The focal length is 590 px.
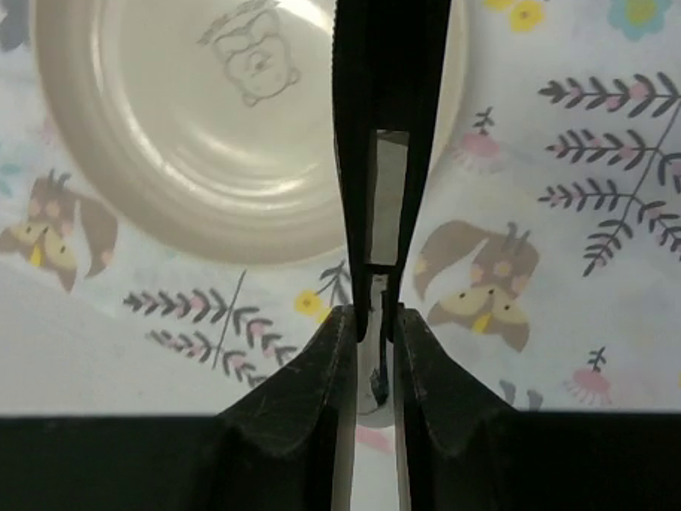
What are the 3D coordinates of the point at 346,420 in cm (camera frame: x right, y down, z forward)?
(0.1, 3.2, 11.3)

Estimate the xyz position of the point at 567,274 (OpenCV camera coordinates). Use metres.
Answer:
(0.108, 0.009, 0.274)

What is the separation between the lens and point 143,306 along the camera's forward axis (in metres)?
0.328

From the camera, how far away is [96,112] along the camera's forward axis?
30.0cm

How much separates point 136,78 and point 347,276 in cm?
14.3

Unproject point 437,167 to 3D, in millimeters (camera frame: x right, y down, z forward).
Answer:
(46, -41, 273)

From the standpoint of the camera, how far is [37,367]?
35.5 centimetres

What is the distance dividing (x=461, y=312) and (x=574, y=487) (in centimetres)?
26.5

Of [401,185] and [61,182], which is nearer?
[401,185]

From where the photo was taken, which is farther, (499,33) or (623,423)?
(499,33)

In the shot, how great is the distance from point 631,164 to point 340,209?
13.6 centimetres

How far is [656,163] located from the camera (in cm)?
25.3

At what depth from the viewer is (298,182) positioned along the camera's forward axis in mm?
288

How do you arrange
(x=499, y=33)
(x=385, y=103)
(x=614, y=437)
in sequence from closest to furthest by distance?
(x=614, y=437) < (x=385, y=103) < (x=499, y=33)

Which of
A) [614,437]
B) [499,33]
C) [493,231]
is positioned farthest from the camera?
[493,231]

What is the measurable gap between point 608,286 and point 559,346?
3.8 cm

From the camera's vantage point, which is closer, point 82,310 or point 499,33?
point 499,33

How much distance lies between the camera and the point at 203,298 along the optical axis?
319 millimetres

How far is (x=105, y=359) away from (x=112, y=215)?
86 mm

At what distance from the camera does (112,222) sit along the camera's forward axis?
31.9 cm

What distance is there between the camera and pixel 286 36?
271 mm

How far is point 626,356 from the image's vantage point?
278 millimetres

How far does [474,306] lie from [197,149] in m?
0.157
